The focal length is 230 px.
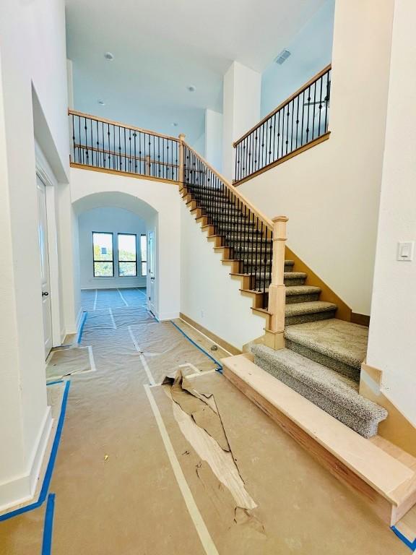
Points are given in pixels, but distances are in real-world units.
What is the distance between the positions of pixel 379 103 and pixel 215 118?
5.36 meters

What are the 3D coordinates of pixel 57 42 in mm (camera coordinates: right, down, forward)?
(-1920, -2988, 2904)

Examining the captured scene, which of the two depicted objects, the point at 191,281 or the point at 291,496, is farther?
the point at 191,281

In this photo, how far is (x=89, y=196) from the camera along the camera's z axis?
13.5 feet

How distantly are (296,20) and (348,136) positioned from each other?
133 inches

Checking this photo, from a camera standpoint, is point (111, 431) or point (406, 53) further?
point (111, 431)

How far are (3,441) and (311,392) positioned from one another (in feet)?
6.53

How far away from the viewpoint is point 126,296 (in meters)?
7.57

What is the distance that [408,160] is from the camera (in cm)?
133

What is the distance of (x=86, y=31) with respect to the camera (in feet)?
14.5

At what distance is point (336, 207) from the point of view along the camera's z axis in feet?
9.57

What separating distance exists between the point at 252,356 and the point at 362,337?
3.70 feet

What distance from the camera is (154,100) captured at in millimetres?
6355

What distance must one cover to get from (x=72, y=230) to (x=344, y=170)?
13.7 ft

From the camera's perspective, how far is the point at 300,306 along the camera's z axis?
2758 millimetres

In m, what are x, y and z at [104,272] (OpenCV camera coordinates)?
(-4.14, -0.19, 9.09)

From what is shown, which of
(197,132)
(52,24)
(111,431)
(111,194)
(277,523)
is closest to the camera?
(277,523)

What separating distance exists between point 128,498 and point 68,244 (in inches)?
142

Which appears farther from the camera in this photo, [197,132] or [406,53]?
[197,132]

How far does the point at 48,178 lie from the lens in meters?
3.00

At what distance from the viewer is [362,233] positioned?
263cm

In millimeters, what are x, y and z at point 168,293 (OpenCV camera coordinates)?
(-835, 329, 4832)

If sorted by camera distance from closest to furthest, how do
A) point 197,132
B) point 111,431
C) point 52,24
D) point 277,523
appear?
point 277,523
point 111,431
point 52,24
point 197,132
